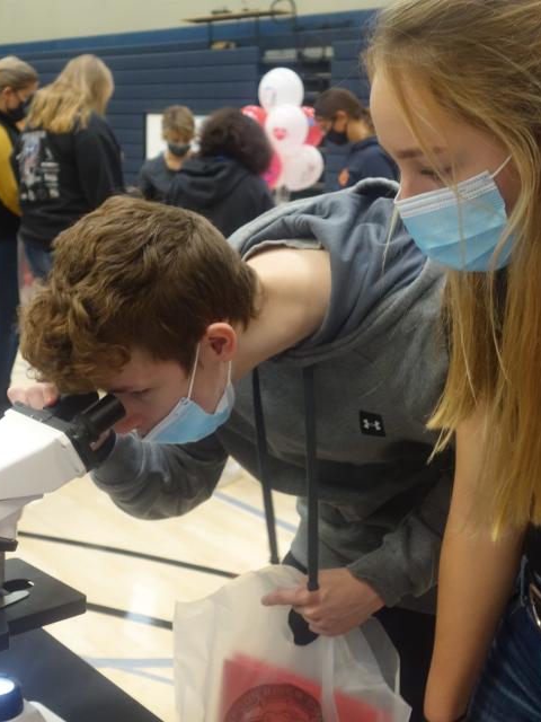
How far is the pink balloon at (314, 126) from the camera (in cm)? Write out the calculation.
Opposite edges: (312, 106), (314, 146)
Real size ≈ 23.1 cm
Size in pixels = sqrt((314 - 312)^2 + (146 - 106)^2) = 40 px
Focal length ≈ 950 px
Depth = focal length * real size / size in pixels = 950 * 23.1 / 40 = 548.6 cm
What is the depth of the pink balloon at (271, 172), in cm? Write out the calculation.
Opposite edges: (276, 150), (271, 189)
Real size ≈ 21.6 cm
Size in pixels = sqrt((276 - 271)^2 + (189 - 150)^2) = 39 px
Depth = focal length * real size / size in pixels = 950 * 21.6 / 39 = 526.2 cm
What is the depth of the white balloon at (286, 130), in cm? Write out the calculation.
Opposite edges: (284, 104), (284, 151)
Real size ≈ 26.2 cm
Size in pixels = 151 - 104 = 47 px
Depth = focal length * real size / size in pixels = 950 * 26.2 / 47 = 529.6 cm
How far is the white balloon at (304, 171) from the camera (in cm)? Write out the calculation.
Opposite edges: (301, 144), (301, 190)
Real size ≈ 25.7 cm
Size in pixels = 190 - 144 = 46 px
Depth = focal length * real size / size in pixels = 950 * 25.7 / 46 = 530.8 cm
